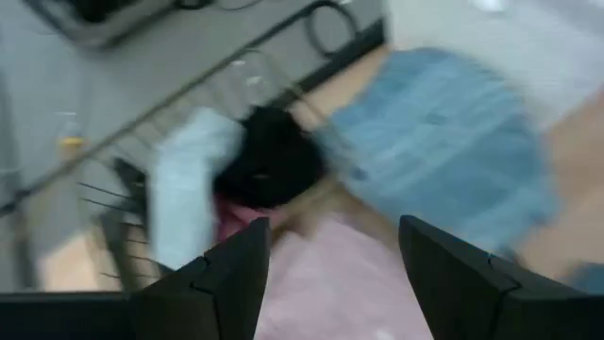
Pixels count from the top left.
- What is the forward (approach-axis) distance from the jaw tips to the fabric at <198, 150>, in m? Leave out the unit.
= 0.248
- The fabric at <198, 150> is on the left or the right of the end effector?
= left
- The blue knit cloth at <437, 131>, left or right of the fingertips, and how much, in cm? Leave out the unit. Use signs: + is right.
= 12.2
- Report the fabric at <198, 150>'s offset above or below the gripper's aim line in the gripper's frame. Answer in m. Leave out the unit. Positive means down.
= 0.042
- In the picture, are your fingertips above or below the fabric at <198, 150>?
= below
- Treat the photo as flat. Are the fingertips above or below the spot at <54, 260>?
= above
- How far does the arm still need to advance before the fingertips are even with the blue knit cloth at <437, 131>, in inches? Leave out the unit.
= 8.1
